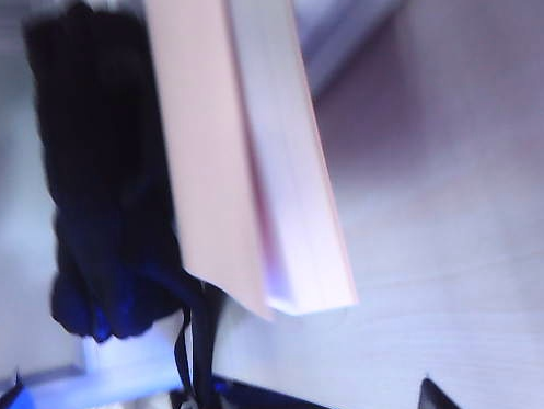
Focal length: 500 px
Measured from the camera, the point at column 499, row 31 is 15.0 centimeters away.
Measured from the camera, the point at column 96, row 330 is 43.8 centimeters away.
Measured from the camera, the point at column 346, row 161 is 24.9 centimeters away.
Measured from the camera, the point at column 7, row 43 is 85.9 centimeters away.
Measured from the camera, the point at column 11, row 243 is 77.7 centimeters away.
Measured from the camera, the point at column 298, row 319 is 34.7 centimeters away.
